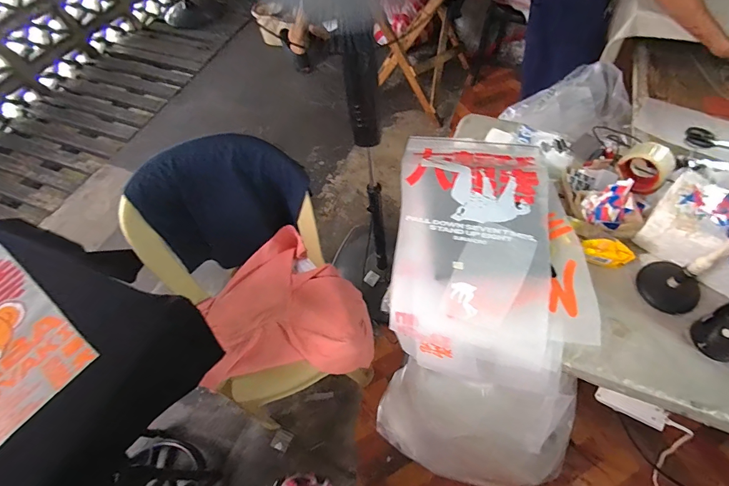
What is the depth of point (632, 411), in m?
0.715
